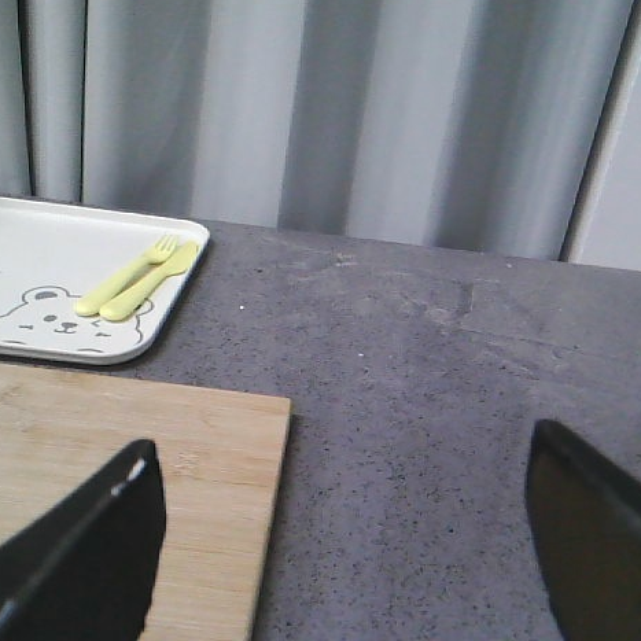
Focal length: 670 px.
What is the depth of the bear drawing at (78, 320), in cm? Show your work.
Physical span ≈ 10.3 cm
Opposite edges: (7, 312), (139, 328)
Apparent span = √((139 − 7)² + (328 − 312)²) = 133 px
Depth = focal length × physical span / apparent span = 670 × 10.3 / 133 = 51.9 cm
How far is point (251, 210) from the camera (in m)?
0.778
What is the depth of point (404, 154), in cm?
73.4
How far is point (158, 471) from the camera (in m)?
0.112
